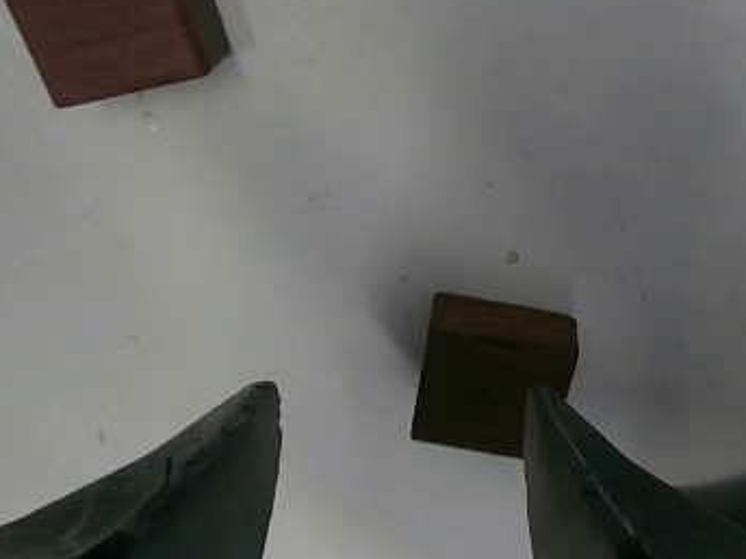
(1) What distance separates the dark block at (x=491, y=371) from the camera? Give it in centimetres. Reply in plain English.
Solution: Somewhere near 16.9 cm.
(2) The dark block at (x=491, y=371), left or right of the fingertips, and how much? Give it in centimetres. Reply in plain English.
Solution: Best guess: 1.7 cm to the right.
